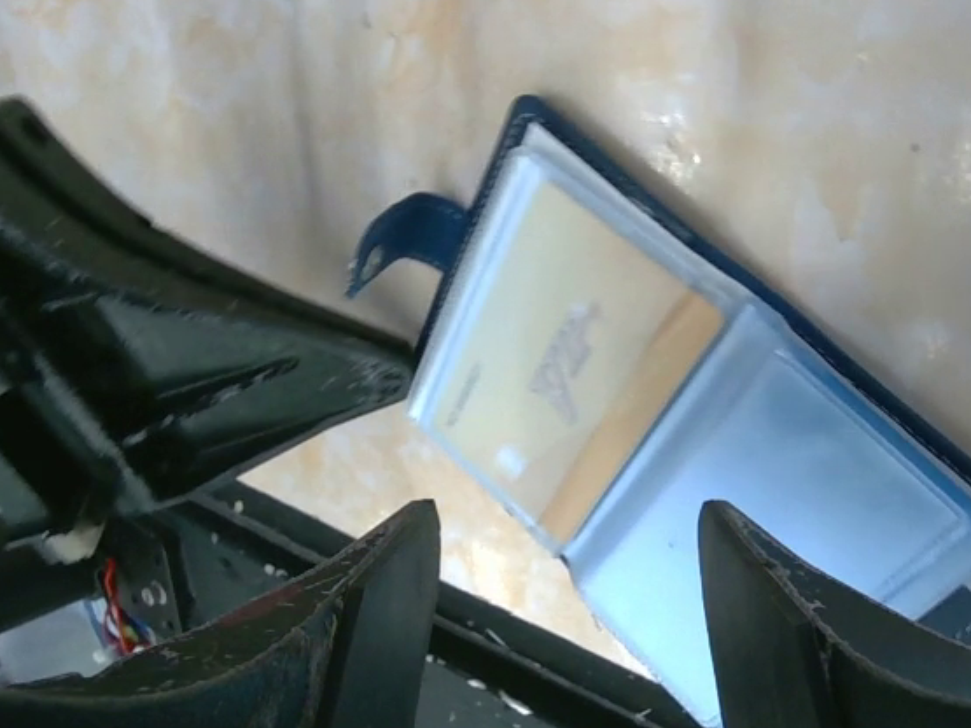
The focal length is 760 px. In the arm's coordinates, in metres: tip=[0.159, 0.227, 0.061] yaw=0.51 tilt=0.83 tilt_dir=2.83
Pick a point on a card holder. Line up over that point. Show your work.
Card holder: at (635, 391)
Going straight down, the gripper lands at: (671, 457)
Error right in the image ≈ -0.010 m
Error up in the image ≈ 0.015 m
Image right, in the arm's axes = (cos(yaw), sin(yaw)) = (cos(0.51), sin(0.51)) = (0.873, 0.488)
Image up, in the arm's axes = (-sin(yaw), cos(yaw)) = (-0.488, 0.873)
Move = error right × image right + error up × image up = -0.010 × (0.873, 0.488) + 0.015 × (-0.488, 0.873) = (-0.016, 0.008) m
Goal = tip + move = (0.159, 0.227) + (-0.016, 0.008) = (0.143, 0.235) m
Length of the move = √((-0.016)² + 0.008²) = 0.018 m
Lined up before the move (within 0.02 m)? 0.018 < 0.02, so yes
